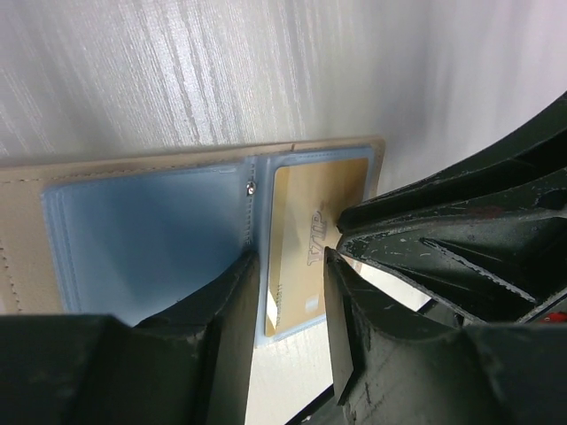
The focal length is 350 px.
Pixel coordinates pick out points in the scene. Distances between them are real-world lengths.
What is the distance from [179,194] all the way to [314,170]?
0.197ft

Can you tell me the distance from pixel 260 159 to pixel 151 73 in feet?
0.16

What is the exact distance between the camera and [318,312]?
0.19 m

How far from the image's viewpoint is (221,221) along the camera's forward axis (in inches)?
5.26

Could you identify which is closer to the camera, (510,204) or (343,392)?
(343,392)

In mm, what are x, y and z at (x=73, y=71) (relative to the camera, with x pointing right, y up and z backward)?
(-56, 37, -89)

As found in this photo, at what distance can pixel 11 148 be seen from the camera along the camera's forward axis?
88mm

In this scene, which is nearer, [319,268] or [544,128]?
[544,128]

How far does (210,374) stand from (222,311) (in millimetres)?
21

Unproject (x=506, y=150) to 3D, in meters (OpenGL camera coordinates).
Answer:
(0.086, 0.025, -0.136)

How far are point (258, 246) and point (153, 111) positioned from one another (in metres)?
0.07

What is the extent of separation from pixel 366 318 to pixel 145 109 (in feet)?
0.28

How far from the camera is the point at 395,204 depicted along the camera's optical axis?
150 mm

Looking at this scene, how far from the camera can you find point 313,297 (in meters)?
0.18

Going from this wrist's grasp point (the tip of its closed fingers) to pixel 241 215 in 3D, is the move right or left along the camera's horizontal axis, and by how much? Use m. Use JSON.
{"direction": "left", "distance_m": 0.019}

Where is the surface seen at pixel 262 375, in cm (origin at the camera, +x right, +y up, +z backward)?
(-1.4, -9.0, -19.1)

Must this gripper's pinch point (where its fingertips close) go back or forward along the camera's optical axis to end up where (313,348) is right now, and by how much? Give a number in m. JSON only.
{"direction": "forward", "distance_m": 0.063}

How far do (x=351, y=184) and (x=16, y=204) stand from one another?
130mm

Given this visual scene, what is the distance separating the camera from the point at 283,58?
4.87 inches

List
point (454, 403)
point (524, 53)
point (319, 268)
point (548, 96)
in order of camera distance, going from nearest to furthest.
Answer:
1. point (454, 403)
2. point (319, 268)
3. point (524, 53)
4. point (548, 96)

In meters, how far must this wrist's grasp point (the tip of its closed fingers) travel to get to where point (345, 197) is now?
0.04

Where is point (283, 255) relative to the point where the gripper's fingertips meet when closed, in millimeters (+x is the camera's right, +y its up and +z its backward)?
(-3, 0, -7)

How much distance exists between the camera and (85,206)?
102mm

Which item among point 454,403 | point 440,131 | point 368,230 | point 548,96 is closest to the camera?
point 454,403

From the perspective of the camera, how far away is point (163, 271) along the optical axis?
0.414 ft

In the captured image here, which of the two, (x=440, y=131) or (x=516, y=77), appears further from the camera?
(x=516, y=77)

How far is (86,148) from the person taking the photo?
98 millimetres
